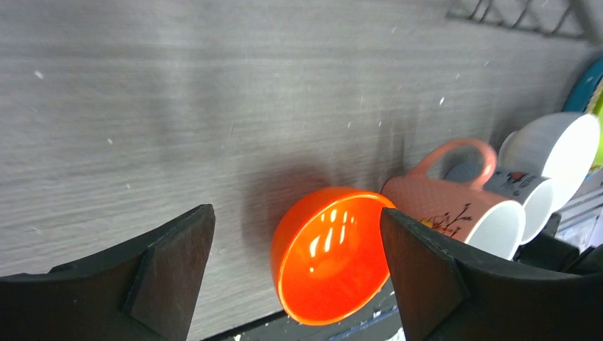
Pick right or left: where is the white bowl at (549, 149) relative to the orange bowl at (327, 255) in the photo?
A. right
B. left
A. right
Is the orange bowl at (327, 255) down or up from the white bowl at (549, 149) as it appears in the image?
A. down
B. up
A. down
